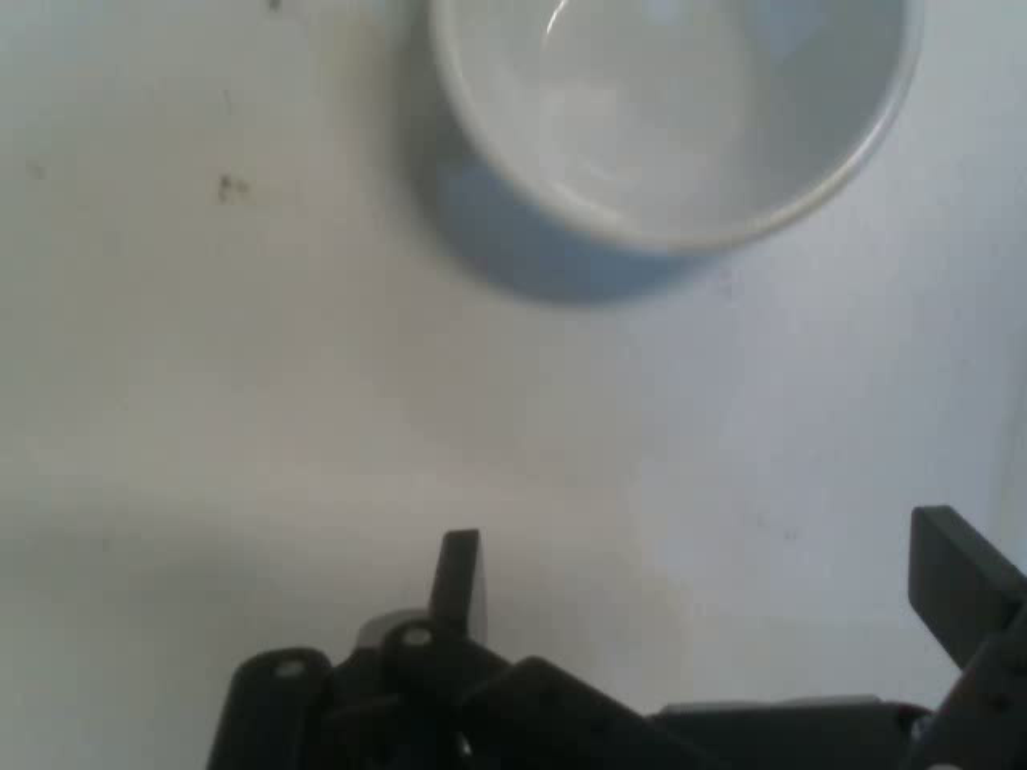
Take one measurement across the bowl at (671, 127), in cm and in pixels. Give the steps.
True span ≈ 13.4 cm
Opposite edges: (462, 126), (888, 126)
Apparent span = 888 - 462 = 426 px
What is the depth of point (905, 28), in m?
0.31
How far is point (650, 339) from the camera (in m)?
0.34
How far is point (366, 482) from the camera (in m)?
0.34
